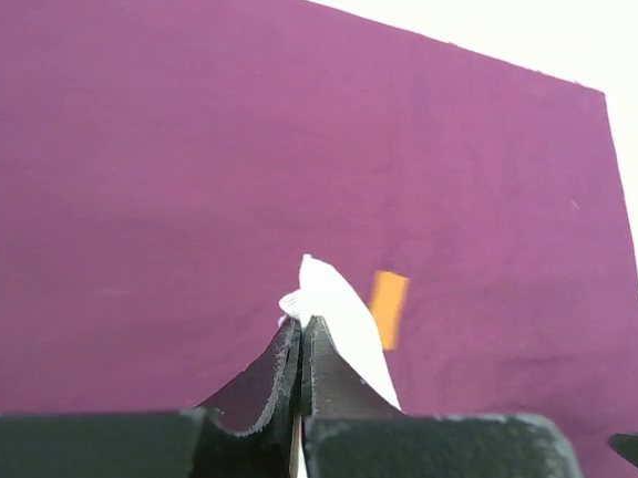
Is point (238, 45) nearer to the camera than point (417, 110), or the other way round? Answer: Point (238, 45)
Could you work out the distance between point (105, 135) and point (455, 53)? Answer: 32 cm
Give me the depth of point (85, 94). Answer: 28 cm
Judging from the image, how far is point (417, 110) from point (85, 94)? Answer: 26 cm
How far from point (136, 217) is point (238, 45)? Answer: 15 cm
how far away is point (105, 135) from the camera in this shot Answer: 27 cm
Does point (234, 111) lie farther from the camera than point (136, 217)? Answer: Yes
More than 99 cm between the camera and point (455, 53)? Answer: No
